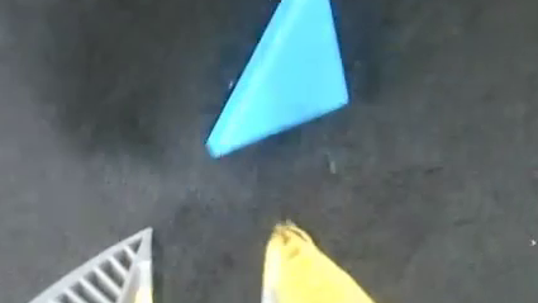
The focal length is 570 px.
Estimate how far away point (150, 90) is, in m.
0.131
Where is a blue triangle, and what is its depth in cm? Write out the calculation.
Location: (285, 70)
Edges: (253, 50), (348, 101)
Size in pixels = √((348 − 253)² + (101 − 50)²) = 108 px
True size ≈ 2.7 cm
Distance = focal length × true size ÷ size in pixels = 570 × 2.7 ÷ 108 = 14.2 cm
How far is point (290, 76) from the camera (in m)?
0.133
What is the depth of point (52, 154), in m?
0.133
